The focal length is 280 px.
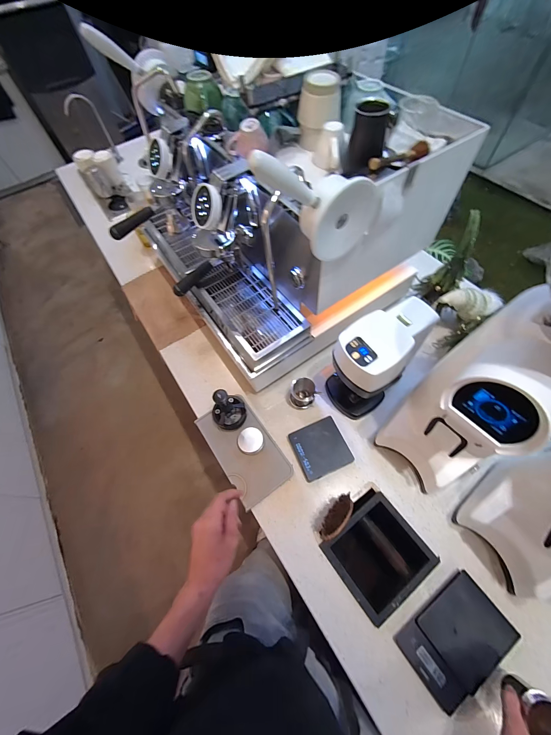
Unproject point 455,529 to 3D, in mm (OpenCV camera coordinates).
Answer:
(381, 342, 597)

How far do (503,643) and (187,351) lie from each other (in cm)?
91.5

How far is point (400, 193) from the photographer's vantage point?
0.491m

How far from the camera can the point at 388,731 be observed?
467 mm

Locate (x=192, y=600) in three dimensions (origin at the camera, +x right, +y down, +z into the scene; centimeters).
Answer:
(-11.9, 33.1, 40.1)

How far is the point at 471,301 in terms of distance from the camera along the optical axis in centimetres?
70.7

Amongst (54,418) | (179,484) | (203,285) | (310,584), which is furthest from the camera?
(54,418)

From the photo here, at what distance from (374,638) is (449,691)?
0.127 m

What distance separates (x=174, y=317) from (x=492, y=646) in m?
1.044

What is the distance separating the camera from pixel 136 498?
4.513 ft

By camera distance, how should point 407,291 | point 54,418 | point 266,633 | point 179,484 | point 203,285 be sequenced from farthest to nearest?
point 54,418 > point 179,484 > point 407,291 > point 203,285 > point 266,633

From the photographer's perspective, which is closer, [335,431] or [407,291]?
[335,431]

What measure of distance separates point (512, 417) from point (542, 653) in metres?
0.484

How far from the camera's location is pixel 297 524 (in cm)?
62.4

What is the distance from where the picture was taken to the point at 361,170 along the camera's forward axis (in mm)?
503

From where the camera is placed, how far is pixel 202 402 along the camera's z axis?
2.592 ft

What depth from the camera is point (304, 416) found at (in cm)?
73.6

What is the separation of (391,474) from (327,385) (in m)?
0.257

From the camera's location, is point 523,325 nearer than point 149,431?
Yes

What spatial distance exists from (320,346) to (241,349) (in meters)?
0.234

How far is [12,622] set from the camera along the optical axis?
32.83 inches

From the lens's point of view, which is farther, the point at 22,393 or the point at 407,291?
the point at 22,393

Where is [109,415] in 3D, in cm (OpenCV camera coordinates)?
(-93.0, 26.6, 158.0)
